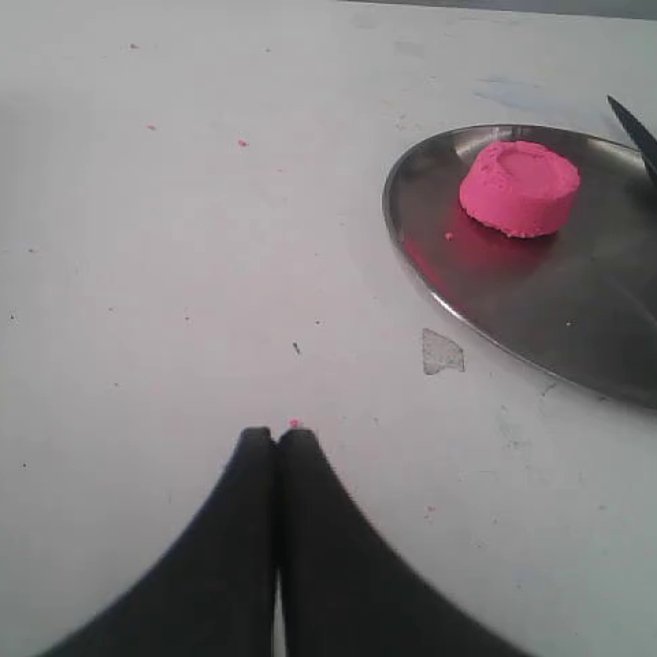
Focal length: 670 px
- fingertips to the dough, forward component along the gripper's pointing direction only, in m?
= 0.295
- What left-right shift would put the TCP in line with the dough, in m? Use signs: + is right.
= 0.146
